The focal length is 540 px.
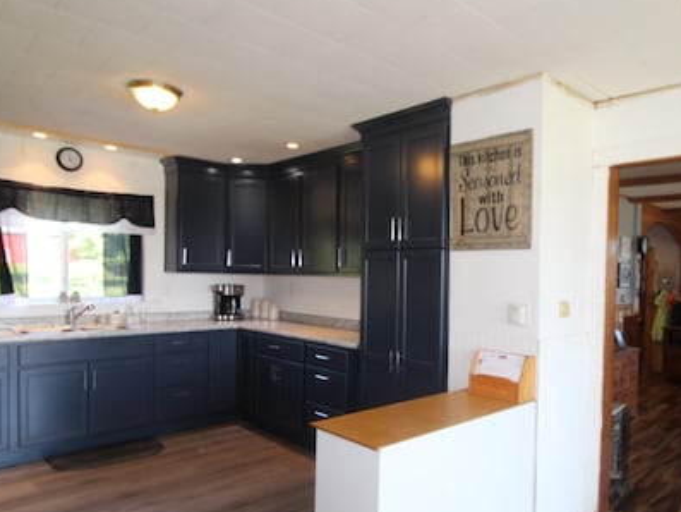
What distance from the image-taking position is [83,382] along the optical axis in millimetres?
4245

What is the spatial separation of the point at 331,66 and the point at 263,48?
345 mm

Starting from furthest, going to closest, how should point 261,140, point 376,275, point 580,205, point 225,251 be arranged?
1. point 225,251
2. point 261,140
3. point 376,275
4. point 580,205

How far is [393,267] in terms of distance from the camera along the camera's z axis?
3.43 meters

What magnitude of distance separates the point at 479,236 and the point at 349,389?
157 cm

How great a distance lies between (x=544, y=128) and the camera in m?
2.66

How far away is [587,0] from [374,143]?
5.87 feet

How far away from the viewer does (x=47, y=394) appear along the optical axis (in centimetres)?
409

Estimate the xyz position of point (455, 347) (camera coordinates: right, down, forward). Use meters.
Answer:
(0.67, 0.53, 3.02)

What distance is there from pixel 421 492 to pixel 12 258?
3936 mm

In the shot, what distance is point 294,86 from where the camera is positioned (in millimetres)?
3082

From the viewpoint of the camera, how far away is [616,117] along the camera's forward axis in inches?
116

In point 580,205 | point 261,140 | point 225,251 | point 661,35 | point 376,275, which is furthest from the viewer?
point 225,251

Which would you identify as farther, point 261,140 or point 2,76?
point 261,140

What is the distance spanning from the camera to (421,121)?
3275 mm

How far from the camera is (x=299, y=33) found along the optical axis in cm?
242

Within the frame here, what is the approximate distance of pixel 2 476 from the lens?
379 cm

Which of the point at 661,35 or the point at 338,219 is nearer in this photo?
the point at 661,35

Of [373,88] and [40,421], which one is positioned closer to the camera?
[373,88]

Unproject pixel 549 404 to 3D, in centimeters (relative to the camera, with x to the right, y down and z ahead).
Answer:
(110, 78, 267)

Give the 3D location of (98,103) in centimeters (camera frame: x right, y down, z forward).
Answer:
(-147, -92, 359)

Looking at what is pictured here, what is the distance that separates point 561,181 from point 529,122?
1.17 ft

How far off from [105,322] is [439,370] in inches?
123
